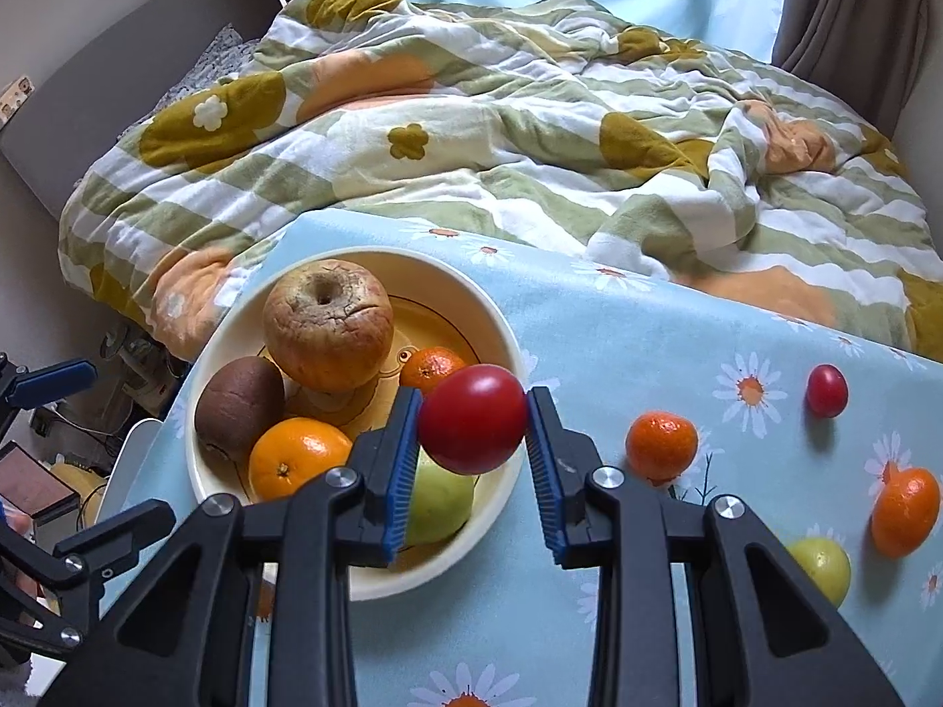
i need the depth for the red tomato at <474, 418>
Measure in inches. 4.1
farther from camera: the green fruit at <440, 506> or the flowered quilt at <555, 125>? flowered quilt
To grasp the red tomato at <474, 418>, what opening width is needed? Measure in inches. 1.3
